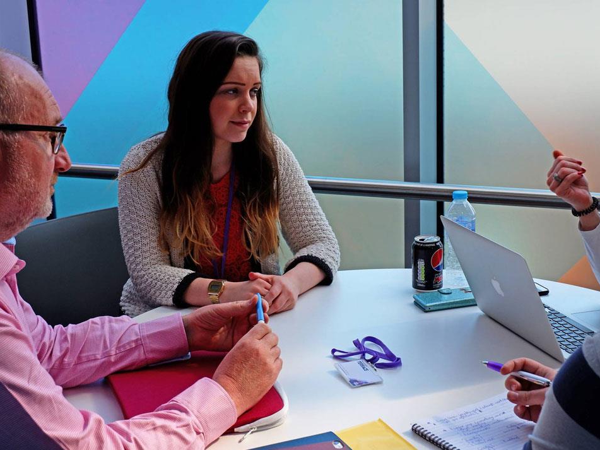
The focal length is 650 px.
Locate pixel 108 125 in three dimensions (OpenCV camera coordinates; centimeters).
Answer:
(-137, -71, 468)

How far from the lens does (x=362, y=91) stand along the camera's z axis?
417 cm

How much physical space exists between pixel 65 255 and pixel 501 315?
1318 millimetres

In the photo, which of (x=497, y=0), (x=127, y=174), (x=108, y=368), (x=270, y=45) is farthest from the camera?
(x=270, y=45)

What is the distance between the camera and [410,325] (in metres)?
1.57

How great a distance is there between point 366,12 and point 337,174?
3.49 ft

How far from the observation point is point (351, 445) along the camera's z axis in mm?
1064

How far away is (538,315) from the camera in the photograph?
1.33 metres

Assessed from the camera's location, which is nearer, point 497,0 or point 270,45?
point 497,0

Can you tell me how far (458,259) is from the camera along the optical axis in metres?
1.64

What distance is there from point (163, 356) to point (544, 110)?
2.99 meters

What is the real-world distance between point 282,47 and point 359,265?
1.57 m

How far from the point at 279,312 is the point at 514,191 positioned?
1.17 metres

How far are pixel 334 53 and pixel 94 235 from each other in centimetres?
248

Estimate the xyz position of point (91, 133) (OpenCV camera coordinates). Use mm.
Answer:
(-1511, -662, 4727)

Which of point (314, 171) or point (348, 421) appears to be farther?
point (314, 171)

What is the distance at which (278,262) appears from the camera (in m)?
2.16

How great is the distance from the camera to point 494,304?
1522mm

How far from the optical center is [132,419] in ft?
3.56

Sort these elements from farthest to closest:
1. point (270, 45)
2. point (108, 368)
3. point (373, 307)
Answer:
1. point (270, 45)
2. point (373, 307)
3. point (108, 368)

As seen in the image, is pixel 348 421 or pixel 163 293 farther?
pixel 163 293

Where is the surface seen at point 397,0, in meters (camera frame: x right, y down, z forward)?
(0.59, -1.35, 3.94)

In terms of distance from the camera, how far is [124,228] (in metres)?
1.97
